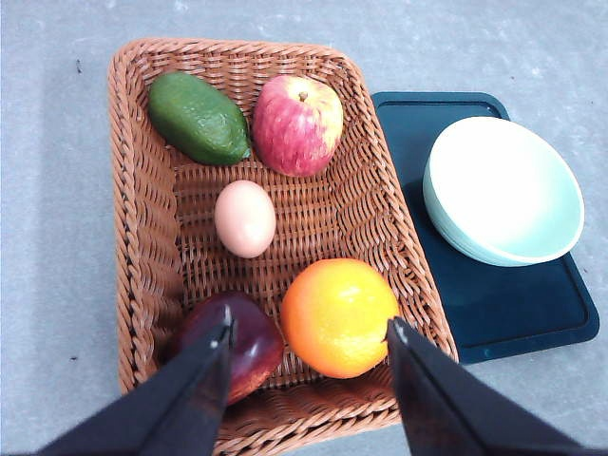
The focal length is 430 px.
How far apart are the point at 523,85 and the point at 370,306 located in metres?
0.394

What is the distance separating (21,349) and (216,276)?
12.9 cm

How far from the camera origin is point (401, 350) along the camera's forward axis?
4.28 inches

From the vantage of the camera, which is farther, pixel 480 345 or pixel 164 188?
pixel 480 345

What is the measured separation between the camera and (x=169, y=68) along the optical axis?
0.340m

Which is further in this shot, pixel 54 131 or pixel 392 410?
pixel 54 131

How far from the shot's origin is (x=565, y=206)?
1.237 ft

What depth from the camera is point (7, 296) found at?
28.9 cm

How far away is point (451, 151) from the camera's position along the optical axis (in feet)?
1.274

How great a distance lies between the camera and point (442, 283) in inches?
14.52

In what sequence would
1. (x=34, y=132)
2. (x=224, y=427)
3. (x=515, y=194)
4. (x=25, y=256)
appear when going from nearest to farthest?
(x=224, y=427) < (x=25, y=256) < (x=34, y=132) < (x=515, y=194)

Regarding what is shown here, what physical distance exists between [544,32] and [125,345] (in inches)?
24.48

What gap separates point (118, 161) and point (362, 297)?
179 mm

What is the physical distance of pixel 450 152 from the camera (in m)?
0.387

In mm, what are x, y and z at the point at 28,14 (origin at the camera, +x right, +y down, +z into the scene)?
(-263, -195, 393)

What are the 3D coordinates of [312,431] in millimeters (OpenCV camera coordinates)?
(-2, 111, 236)

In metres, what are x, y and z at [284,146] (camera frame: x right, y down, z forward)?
(-0.024, -0.060, 0.320)

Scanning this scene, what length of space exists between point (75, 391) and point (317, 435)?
0.158m

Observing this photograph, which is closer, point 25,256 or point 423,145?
point 25,256

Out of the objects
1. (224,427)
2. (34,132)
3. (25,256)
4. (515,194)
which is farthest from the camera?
(515,194)

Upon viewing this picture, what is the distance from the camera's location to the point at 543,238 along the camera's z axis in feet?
1.210

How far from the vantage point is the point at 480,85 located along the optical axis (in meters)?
0.498

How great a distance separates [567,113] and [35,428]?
588mm
